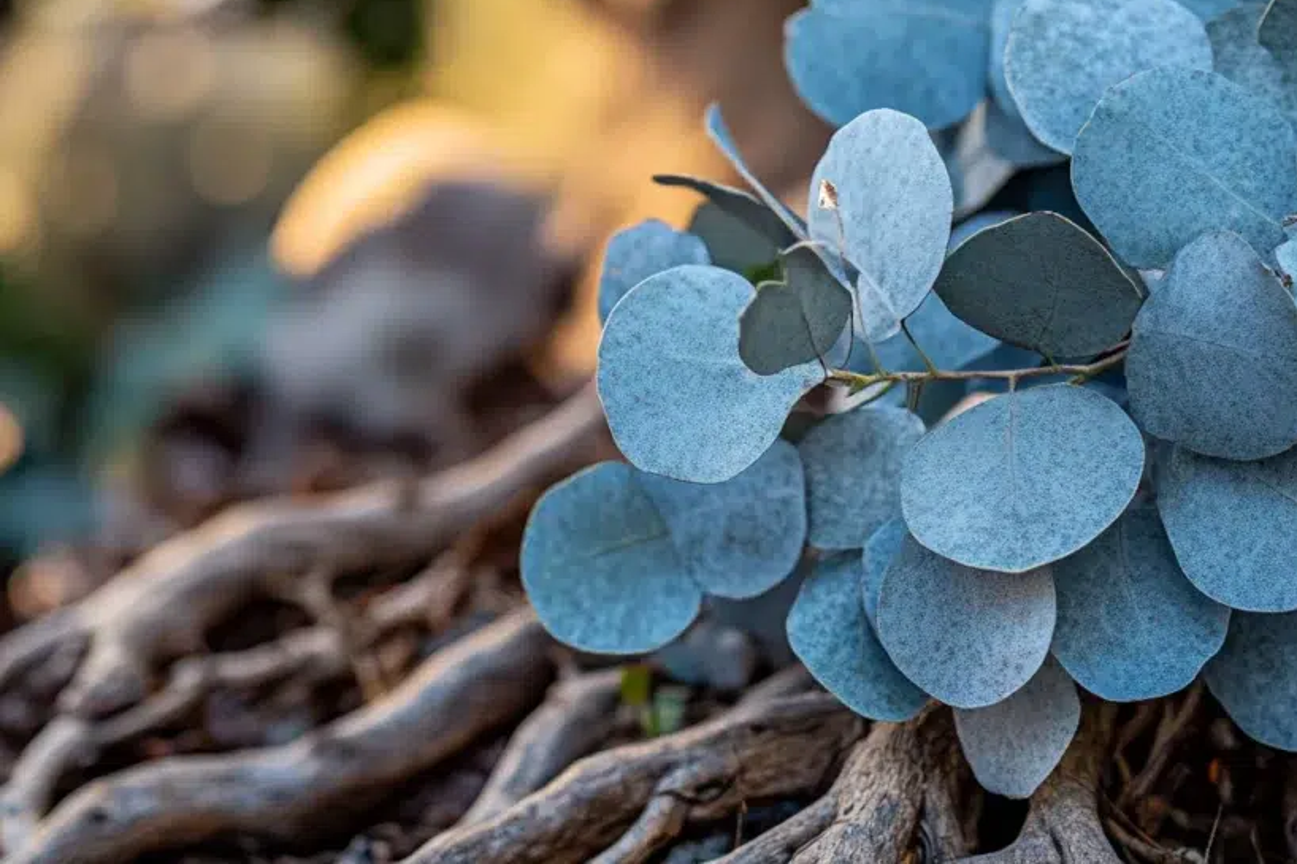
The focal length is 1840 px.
Q1. What distance separates the leaf stem at [988, 376] from the camera?
A1. approximately 34.8 cm

